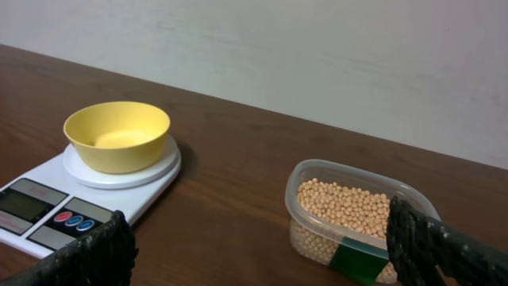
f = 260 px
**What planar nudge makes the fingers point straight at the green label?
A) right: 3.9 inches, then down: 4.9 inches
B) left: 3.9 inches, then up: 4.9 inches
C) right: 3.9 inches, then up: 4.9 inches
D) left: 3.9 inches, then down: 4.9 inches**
A

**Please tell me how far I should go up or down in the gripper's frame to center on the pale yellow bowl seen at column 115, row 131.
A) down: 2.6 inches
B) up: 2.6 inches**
A

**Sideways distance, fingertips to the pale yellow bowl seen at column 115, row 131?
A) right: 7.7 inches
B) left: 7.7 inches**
B

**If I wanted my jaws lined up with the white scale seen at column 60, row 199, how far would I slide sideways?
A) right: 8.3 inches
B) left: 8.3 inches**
B

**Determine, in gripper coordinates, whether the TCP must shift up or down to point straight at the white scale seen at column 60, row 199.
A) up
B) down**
B

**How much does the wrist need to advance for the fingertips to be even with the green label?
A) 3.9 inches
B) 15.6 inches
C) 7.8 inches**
A

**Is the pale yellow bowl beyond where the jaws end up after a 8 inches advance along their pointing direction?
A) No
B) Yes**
B

